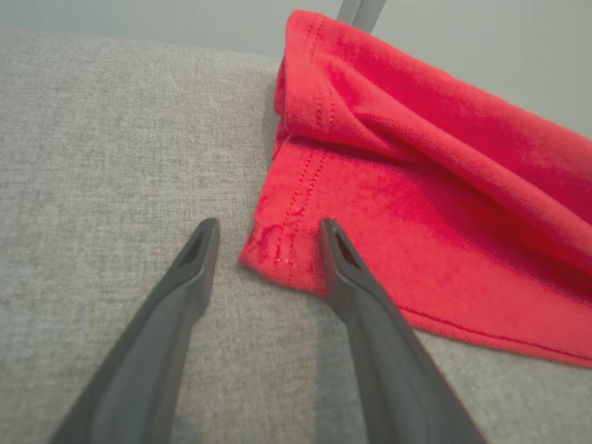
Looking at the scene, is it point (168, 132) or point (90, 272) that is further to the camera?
point (168, 132)

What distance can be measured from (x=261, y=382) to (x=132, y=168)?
0.09 m

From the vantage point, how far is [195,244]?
0.09m

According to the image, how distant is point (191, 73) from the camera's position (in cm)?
16.1

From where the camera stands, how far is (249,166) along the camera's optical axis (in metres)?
0.12

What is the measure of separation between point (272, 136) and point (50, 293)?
0.355 ft

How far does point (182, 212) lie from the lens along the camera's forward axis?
10.1cm

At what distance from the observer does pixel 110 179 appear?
0.328 ft

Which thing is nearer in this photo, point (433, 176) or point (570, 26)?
point (433, 176)

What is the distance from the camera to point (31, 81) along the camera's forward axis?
4.68 inches

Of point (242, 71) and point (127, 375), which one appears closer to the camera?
point (127, 375)

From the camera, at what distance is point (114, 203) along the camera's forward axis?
9.4 cm

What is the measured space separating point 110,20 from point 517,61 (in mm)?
771

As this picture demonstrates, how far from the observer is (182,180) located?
109 millimetres

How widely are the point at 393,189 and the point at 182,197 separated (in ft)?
0.30

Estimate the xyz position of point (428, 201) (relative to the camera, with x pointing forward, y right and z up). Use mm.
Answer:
(145, 61, 10)

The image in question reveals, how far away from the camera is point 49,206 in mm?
86

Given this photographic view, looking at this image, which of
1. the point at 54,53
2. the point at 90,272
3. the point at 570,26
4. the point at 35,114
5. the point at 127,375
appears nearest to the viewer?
the point at 127,375

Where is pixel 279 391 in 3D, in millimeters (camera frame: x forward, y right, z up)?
(79, -4, -44)

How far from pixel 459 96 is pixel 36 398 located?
0.20 metres

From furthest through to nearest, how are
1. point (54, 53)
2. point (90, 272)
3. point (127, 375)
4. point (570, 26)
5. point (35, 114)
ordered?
point (570, 26) → point (54, 53) → point (35, 114) → point (90, 272) → point (127, 375)

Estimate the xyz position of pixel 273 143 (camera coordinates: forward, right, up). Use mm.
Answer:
(140, -10, 37)
